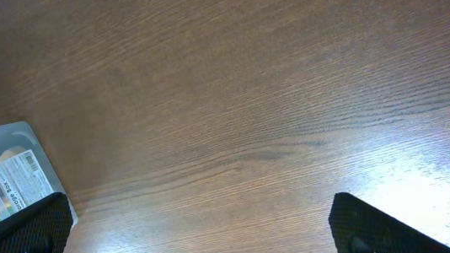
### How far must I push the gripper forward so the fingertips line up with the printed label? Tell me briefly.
18.4 cm from the fingertips.

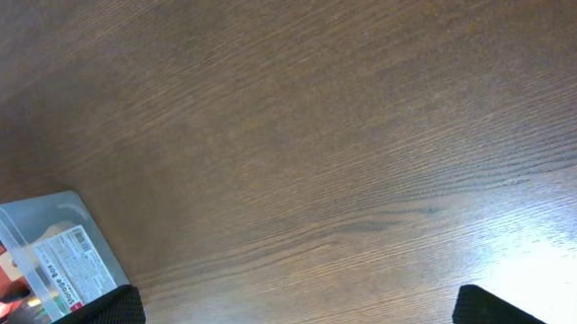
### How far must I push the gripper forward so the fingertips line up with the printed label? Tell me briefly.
18.0 cm from the fingertips.

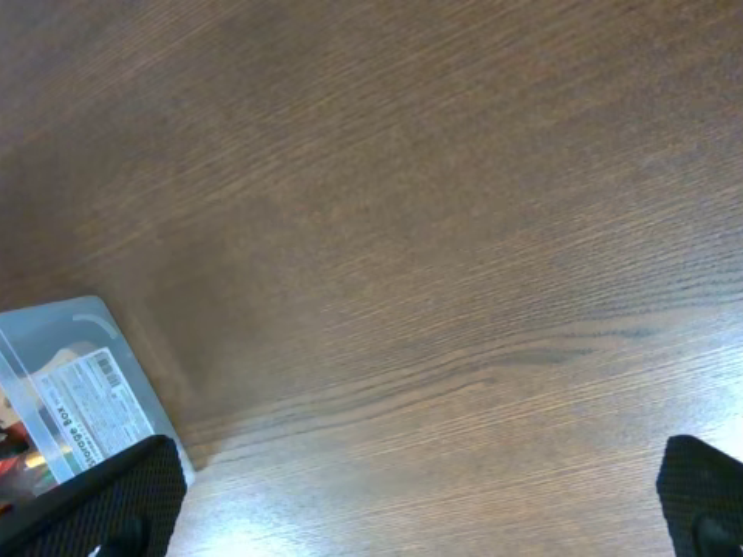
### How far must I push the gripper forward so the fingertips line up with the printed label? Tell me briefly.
18.4 cm from the fingertips.

